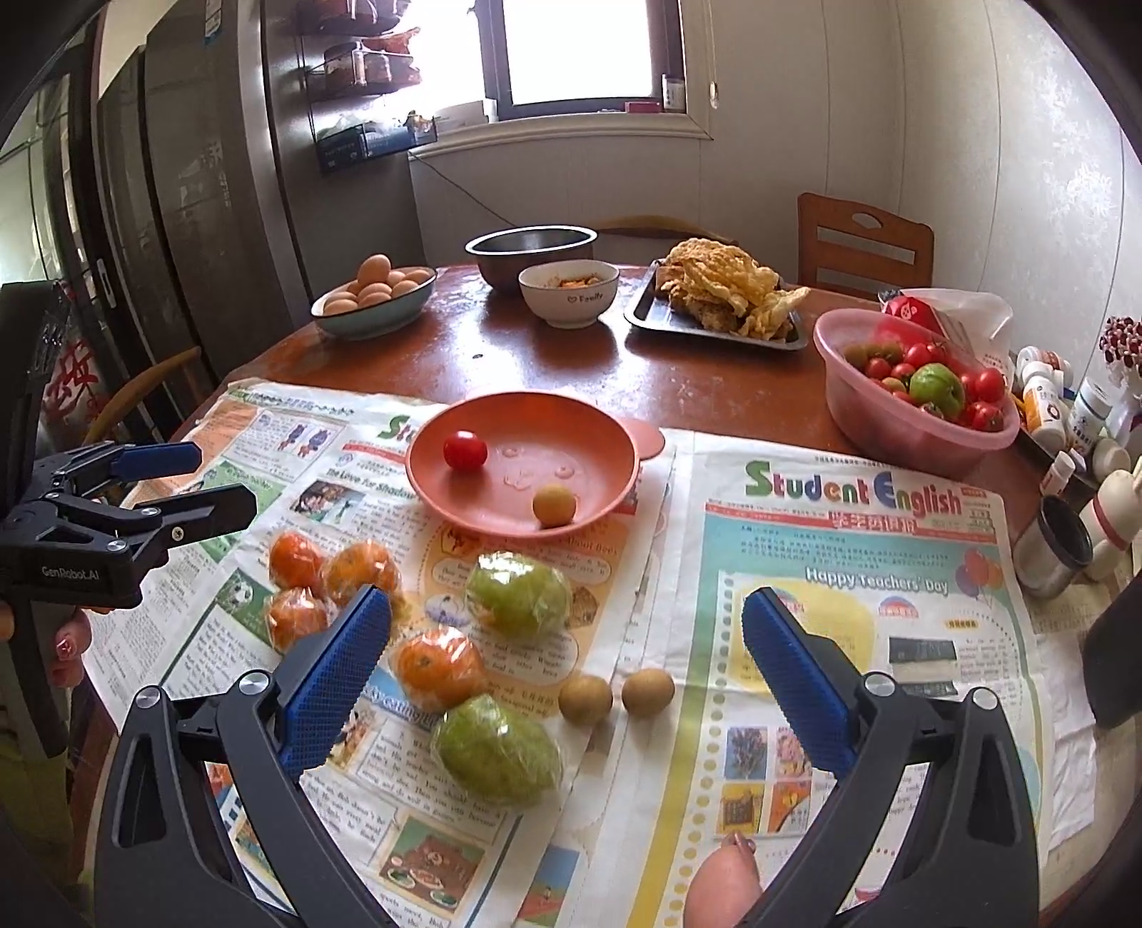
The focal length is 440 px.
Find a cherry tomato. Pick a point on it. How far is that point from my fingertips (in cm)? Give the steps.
Where the fingertips would meet: at (569, 591), depth ~ 12.9 cm
Cherry tomato: at (465, 452), depth ~ 28.9 cm
Ahead = object depth - fingertip depth = 28.9 - 12.9 = 16.0 cm
Right of the fingertips ~ -6.8 cm
Down from the fingertips ~ -4.9 cm
Total distance = sqrt(ahead**2 + right**2 + down**2) = sqrt(16.0**2 + (-6.8)**2 + (-4.9)**2) = 18.1 cm
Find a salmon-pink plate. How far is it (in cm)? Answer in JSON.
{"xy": [541, 440], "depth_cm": 32.2}
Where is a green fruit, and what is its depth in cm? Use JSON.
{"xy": [497, 752], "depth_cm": 13.6}
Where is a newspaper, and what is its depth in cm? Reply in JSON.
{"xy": [319, 459], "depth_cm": 33.2}
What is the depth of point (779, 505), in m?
0.26
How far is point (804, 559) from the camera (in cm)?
23.2
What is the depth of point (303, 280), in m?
0.80
